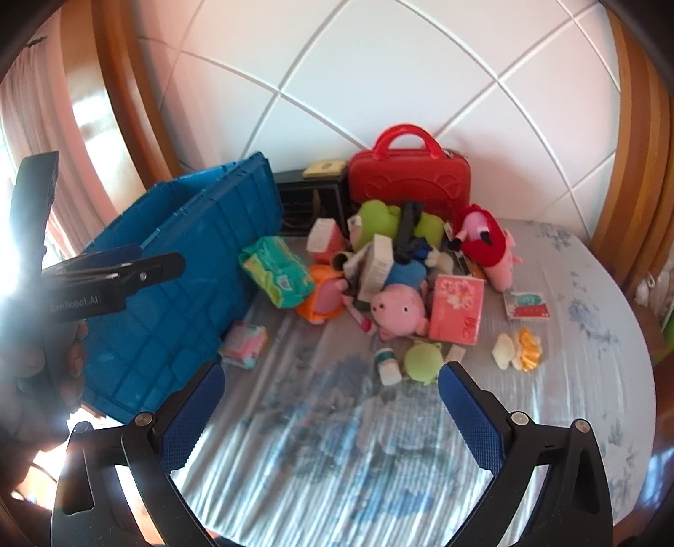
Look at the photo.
<question>In the horizontal range covered by the green packet at 279,272 and the pink pig plush at 399,310, is the green packet at 279,272 at the right or left end?</question>
<answer>left</answer>
<question>If a tool sweeps the green packet at 279,272 rightward in the camera image, does the green packet at 279,272 get closer to the round green plush at 424,359?</question>
<answer>yes</answer>
